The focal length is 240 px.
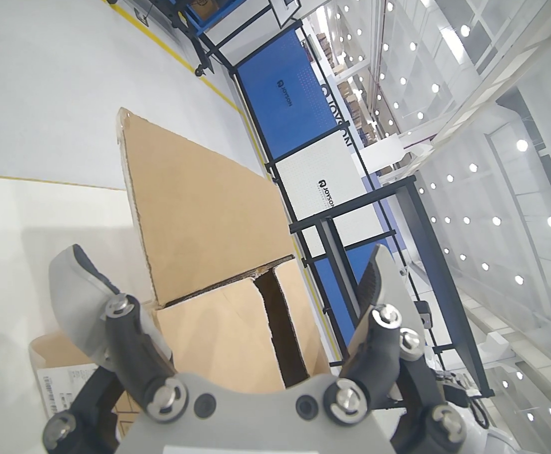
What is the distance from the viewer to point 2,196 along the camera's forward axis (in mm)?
192

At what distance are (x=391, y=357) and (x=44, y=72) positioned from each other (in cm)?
152.1

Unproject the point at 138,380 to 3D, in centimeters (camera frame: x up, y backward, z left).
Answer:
(-4.4, -6.2, 3.9)

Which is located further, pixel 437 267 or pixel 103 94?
pixel 103 94

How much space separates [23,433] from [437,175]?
7.64 metres

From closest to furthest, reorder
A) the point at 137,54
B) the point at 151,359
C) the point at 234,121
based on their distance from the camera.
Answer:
the point at 151,359
the point at 137,54
the point at 234,121

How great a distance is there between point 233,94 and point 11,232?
3.50 meters

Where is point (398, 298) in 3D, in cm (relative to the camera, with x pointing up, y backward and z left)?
(-2.8, -9.4, -4.8)

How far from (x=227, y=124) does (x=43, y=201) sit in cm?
264.4

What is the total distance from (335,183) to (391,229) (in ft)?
2.79

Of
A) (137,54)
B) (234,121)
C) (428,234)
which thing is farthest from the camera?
(234,121)

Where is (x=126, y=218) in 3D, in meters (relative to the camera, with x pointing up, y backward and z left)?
(0.013, -0.313, 0.205)

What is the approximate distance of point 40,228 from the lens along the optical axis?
0.703ft

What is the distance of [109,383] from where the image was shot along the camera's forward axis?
7.0 cm

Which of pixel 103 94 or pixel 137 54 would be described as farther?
pixel 137 54

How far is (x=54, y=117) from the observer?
2.972ft

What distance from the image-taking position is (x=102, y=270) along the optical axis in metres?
0.26

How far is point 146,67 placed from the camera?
5.396ft

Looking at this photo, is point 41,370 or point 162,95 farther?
point 162,95

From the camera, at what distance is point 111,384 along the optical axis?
0.231ft

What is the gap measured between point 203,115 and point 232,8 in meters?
1.42

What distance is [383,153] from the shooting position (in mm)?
4770

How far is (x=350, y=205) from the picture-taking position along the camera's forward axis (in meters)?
0.88
